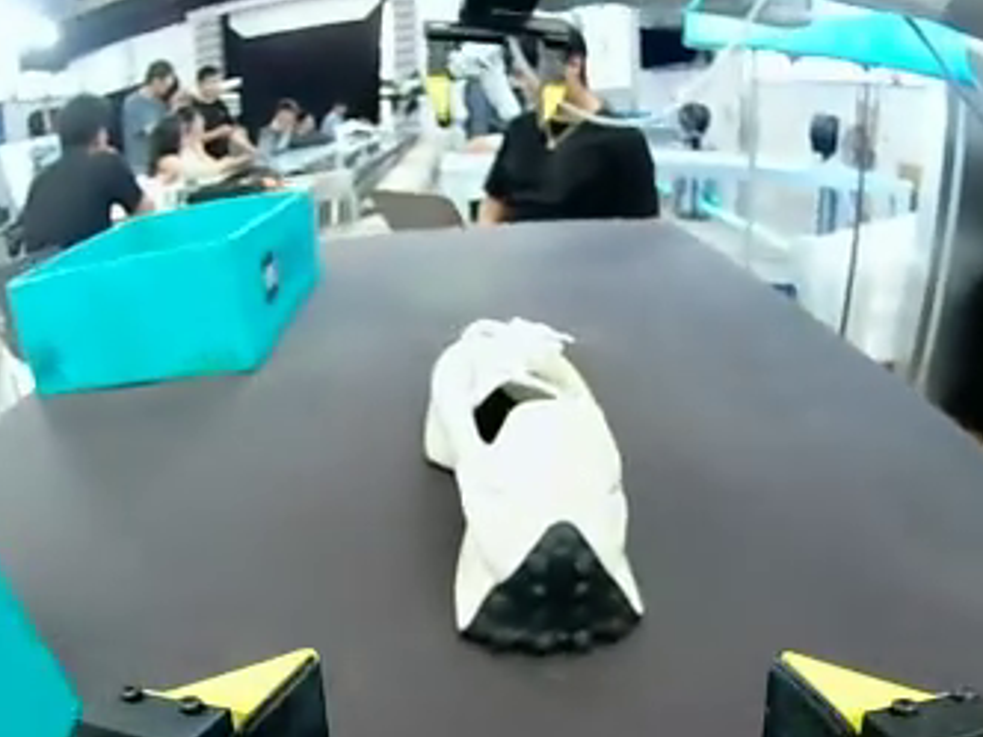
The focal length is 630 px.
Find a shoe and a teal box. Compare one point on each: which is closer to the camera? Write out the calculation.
Shoe: at (561, 537), depth ≈ 25.2 cm
Teal box: at (190, 291), depth ≈ 53.1 cm
Compare the depths: 25.2 < 53.1
Closer to the camera: shoe
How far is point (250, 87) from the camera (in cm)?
505.8
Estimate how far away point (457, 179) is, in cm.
215.8
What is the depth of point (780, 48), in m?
1.421
